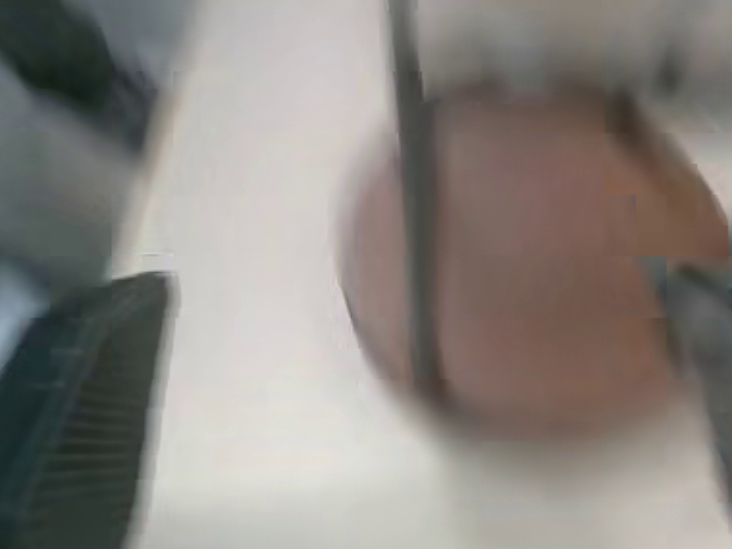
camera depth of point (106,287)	9 cm
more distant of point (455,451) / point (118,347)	point (455,451)
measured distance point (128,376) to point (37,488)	2 cm
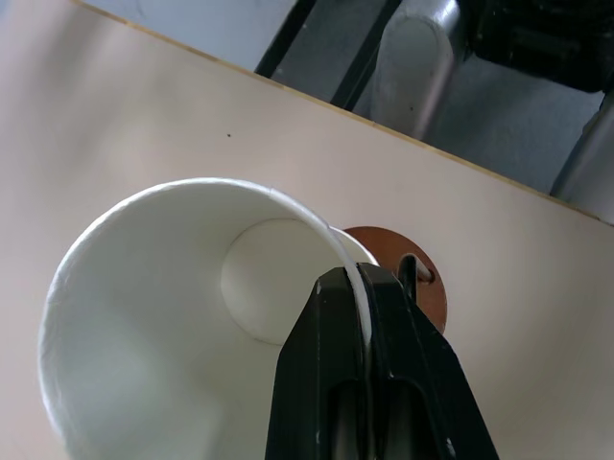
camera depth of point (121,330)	11 cm
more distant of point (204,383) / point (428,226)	point (428,226)
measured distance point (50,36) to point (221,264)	37 cm
